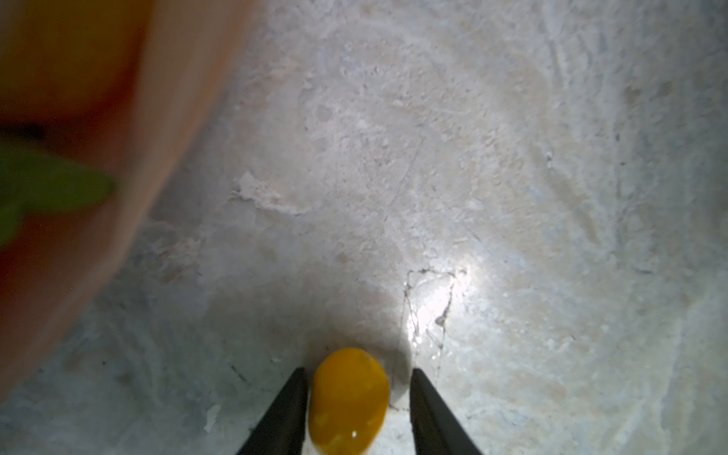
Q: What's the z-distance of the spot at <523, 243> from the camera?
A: Looks like 0.099 m.
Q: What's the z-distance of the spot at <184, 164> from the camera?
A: Looks like 0.083 m.
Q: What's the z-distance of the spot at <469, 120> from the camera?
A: Looks like 0.090 m.
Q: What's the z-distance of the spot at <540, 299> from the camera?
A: Looks like 0.103 m.
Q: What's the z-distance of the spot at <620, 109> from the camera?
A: Looks like 0.095 m.
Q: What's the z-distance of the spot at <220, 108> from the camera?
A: Looks like 0.082 m.
